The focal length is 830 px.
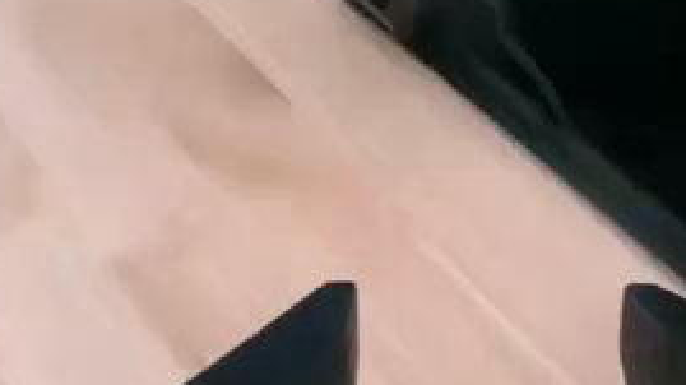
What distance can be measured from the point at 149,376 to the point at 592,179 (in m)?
0.173

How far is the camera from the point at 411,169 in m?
0.311

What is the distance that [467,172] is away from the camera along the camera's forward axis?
12.22 inches

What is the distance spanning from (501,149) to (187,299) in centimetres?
13.0

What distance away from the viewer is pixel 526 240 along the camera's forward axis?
11.43 inches

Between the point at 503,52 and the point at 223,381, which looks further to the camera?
the point at 503,52

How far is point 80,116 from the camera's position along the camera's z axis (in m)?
0.328

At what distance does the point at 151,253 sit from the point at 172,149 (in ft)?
0.156

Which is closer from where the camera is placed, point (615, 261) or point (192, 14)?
point (615, 261)

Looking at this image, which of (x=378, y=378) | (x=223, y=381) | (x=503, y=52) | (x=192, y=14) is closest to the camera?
(x=223, y=381)

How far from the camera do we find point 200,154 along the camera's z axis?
316mm

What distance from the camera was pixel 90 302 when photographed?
0.275 metres

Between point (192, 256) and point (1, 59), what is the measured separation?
0.130 m

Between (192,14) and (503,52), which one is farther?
(192,14)

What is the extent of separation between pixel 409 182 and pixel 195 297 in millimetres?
88

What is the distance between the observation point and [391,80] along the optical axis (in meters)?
0.342

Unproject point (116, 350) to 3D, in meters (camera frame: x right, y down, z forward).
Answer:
(-0.070, 0.049, 0.265)

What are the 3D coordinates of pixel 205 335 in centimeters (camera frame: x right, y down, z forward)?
(-4.3, 4.5, 26.8)

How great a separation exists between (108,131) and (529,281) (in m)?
0.167

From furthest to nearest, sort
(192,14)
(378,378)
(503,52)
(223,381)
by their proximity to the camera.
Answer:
(192,14)
(503,52)
(378,378)
(223,381)

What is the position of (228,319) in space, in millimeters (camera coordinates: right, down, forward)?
(-36, 41, 271)

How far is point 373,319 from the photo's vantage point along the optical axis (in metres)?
0.270

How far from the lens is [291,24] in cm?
36.3
